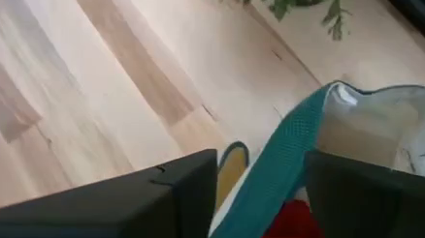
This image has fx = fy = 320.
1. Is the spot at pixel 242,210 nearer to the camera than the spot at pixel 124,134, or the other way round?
spot at pixel 242,210
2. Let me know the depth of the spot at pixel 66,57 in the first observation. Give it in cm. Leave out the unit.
31.4
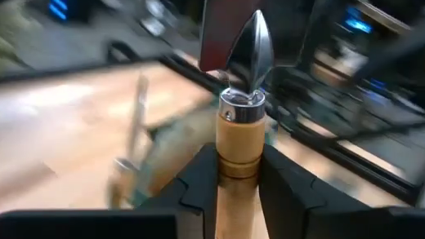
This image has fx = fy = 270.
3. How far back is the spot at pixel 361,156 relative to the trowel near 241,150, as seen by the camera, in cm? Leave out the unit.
61.0
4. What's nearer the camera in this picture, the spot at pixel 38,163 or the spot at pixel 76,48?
spot at pixel 38,163
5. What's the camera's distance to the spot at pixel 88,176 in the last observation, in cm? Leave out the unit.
37.9
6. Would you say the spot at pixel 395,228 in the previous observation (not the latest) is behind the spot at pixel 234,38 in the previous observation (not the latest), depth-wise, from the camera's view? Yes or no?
no
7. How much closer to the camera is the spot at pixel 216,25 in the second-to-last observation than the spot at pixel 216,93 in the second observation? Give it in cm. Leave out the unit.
53.0
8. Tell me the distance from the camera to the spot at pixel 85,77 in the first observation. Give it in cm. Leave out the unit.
30.7
